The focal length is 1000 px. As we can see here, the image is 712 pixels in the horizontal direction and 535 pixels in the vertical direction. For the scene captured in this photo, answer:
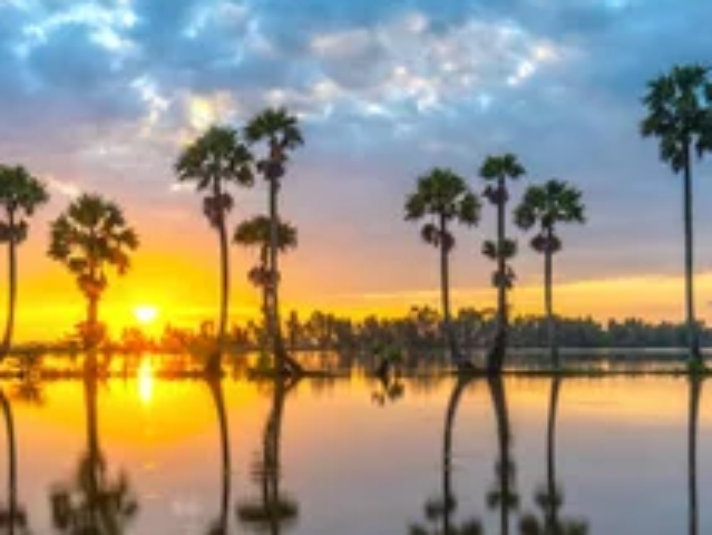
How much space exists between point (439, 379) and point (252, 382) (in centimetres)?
1381

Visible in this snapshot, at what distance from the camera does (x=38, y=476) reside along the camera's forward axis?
21737 mm

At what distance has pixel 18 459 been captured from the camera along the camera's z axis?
24398mm

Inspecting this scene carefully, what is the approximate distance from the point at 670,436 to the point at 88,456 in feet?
57.0

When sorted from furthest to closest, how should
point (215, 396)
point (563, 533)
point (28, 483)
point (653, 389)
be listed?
1. point (653, 389)
2. point (215, 396)
3. point (28, 483)
4. point (563, 533)

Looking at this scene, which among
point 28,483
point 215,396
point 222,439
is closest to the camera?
point 28,483

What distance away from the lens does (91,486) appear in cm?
2046

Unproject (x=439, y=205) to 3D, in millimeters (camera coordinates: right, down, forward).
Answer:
(5909, -4839, 81278)

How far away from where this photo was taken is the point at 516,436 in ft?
106

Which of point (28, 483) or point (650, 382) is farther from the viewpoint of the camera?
point (650, 382)

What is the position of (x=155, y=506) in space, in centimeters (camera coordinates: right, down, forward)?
(-370, 442, 1841)

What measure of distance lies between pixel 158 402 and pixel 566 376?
114 feet

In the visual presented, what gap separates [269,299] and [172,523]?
176 feet

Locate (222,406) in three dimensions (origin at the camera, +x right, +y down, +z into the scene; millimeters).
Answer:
(-5705, 5867, 42443)

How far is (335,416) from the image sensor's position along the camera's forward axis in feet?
127

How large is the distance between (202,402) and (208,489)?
79.1 ft

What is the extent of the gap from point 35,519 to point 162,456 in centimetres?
896

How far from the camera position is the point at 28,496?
62.7ft

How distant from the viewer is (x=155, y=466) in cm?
2381

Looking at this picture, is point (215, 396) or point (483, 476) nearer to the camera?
point (483, 476)

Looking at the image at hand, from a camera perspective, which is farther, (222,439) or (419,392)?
(419,392)

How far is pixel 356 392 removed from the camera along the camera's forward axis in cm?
5420

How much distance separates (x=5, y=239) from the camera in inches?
2800
